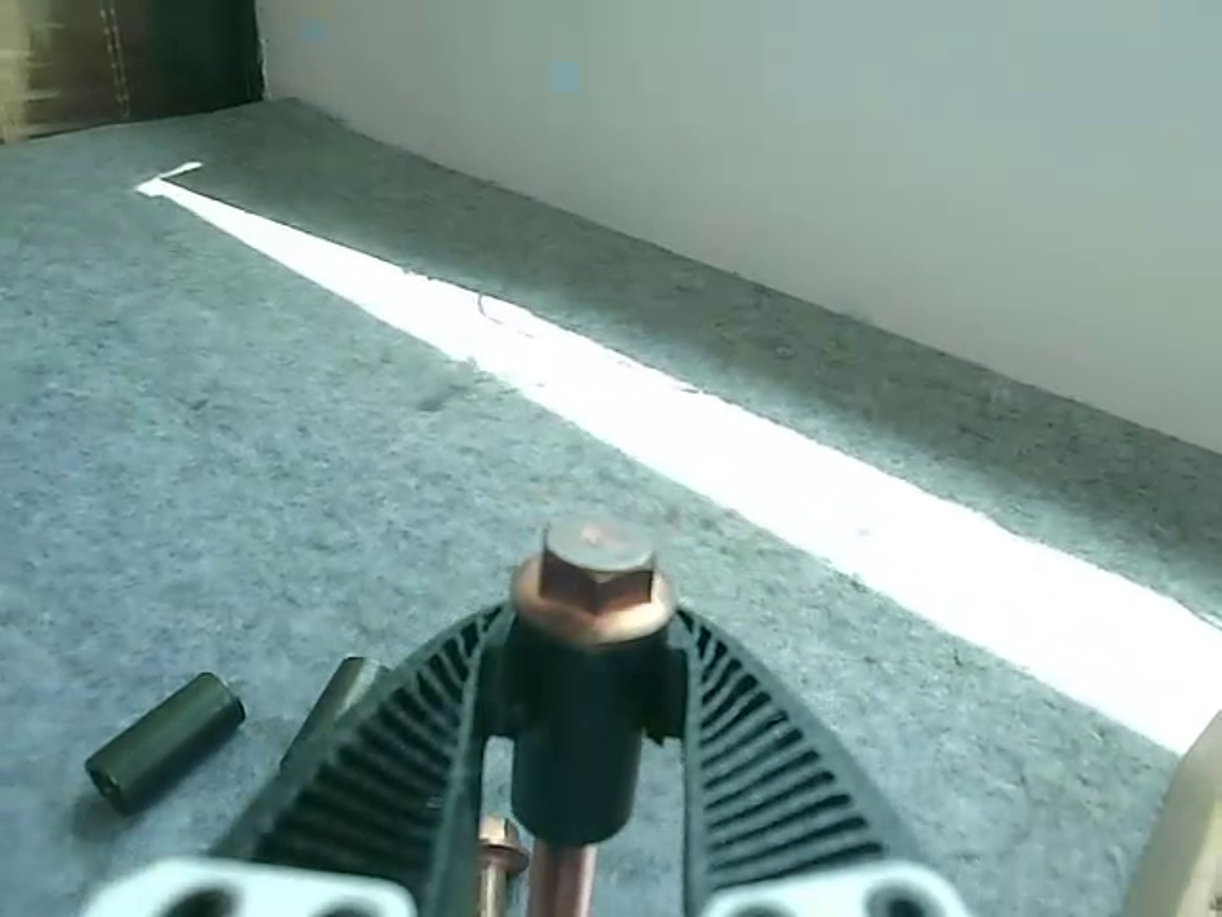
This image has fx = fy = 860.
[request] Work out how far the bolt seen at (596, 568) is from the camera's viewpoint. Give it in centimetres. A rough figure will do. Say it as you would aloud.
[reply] Ten centimetres.
